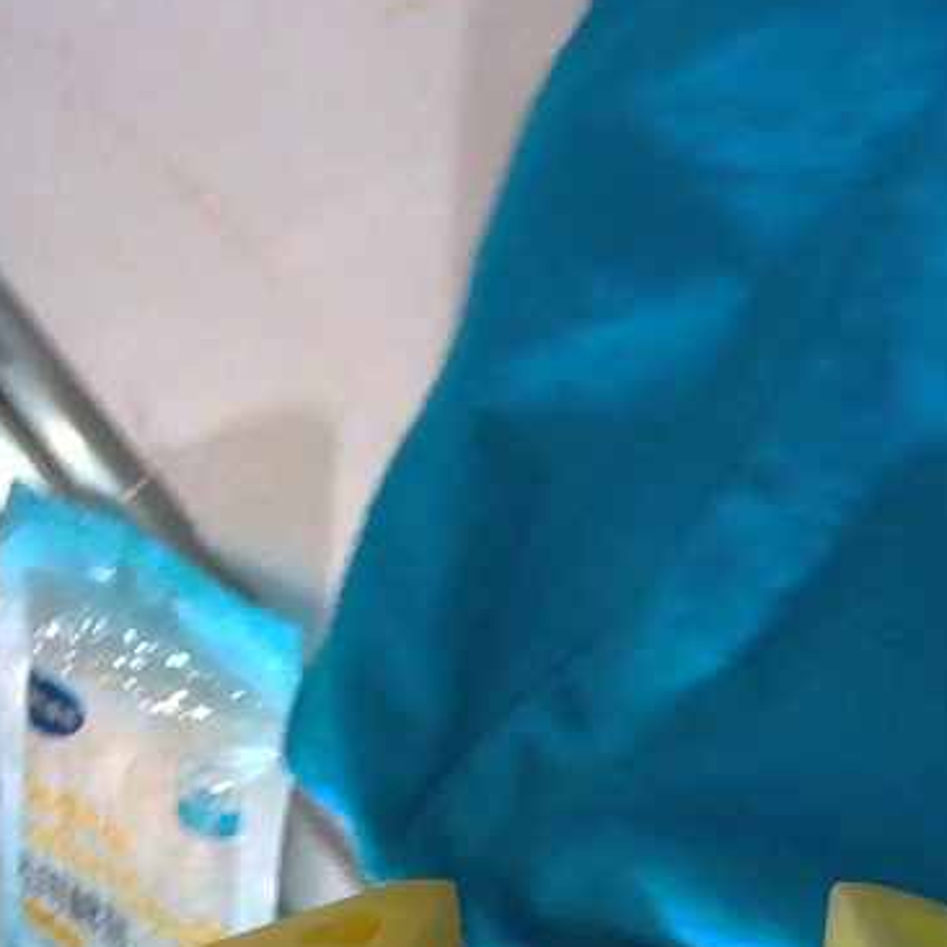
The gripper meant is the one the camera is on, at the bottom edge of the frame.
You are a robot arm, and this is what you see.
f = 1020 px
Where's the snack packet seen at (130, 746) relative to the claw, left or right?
Left
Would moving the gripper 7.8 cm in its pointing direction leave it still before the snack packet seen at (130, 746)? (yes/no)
Yes
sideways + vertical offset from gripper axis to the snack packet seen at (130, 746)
Left: 10.7 cm, down: 5.7 cm
